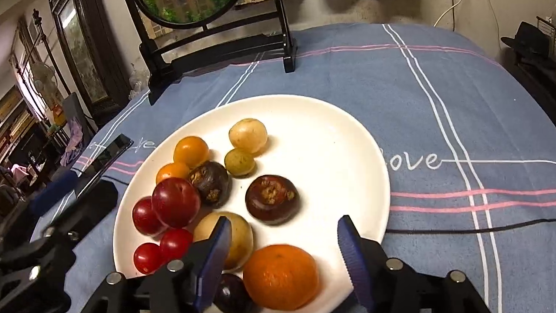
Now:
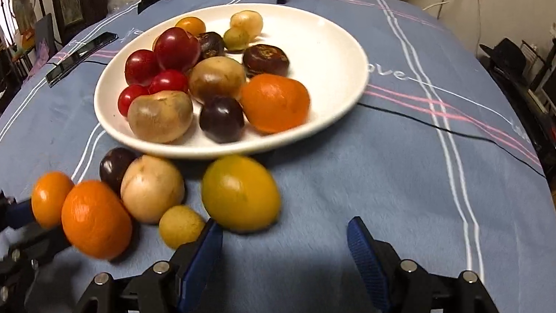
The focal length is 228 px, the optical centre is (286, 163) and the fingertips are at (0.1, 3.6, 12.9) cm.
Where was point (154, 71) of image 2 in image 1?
[160, 226]
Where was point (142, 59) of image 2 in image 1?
[146, 211]
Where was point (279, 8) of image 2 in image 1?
[283, 99]
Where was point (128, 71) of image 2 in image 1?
[137, 222]
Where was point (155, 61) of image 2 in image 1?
[158, 219]
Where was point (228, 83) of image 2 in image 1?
[230, 256]
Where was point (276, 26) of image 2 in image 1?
[284, 124]
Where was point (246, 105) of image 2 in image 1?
[249, 288]
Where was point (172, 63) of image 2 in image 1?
[175, 221]
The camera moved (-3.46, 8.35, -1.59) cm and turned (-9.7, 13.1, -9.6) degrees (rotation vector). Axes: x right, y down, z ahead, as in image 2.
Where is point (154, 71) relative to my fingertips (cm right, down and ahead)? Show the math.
Same point in image 1: (160, 226)
Lens distortion: too large to triangulate
Depth ≈ 16.5 cm
Right of the camera ≈ -11.7 cm
Down from the camera ≈ -8.1 cm
Offset = (right, down, depth) − fingertips = (-11.7, -8.1, 16.5) − (0.1, 3.6, 12.9) = (-11.8, -11.7, 3.6) cm
Between the fingers? no
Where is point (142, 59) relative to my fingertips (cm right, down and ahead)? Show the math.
Same point in image 1: (146, 211)
Lens distortion: too large to triangulate
Depth ≈ 15.4 cm
Right of the camera ≈ -12.6 cm
Down from the camera ≈ -9.0 cm
Offset = (right, down, depth) − fingertips = (-12.6, -9.0, 15.4) − (0.1, 3.6, 12.9) = (-12.7, -12.6, 2.5) cm
Between the fingers? no
